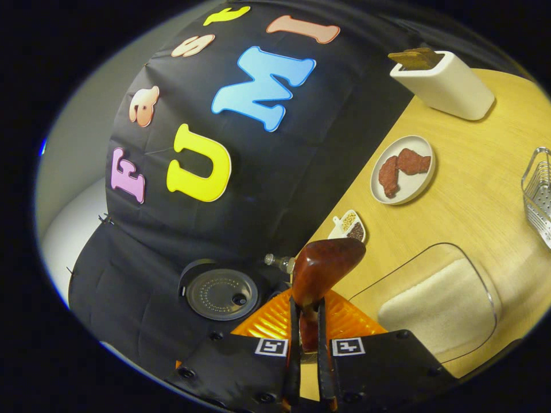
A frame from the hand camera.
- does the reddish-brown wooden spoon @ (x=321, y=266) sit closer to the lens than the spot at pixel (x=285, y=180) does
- yes
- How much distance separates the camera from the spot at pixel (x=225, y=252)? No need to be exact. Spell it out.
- ninety-seven centimetres
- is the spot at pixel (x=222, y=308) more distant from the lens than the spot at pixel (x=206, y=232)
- no
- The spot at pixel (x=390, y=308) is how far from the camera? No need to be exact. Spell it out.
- twenty-four centimetres
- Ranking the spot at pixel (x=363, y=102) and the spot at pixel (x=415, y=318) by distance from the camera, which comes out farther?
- the spot at pixel (x=363, y=102)
